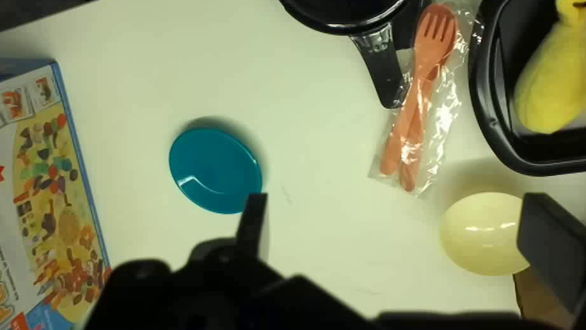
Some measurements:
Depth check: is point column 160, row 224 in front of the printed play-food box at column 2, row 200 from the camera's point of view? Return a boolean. False
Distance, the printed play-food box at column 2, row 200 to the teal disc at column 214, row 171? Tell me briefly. Just about 187 millimeters.
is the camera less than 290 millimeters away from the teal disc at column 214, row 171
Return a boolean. False
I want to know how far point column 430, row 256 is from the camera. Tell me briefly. It's about 447 millimeters away.
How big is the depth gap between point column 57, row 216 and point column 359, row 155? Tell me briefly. 64 millimeters behind.
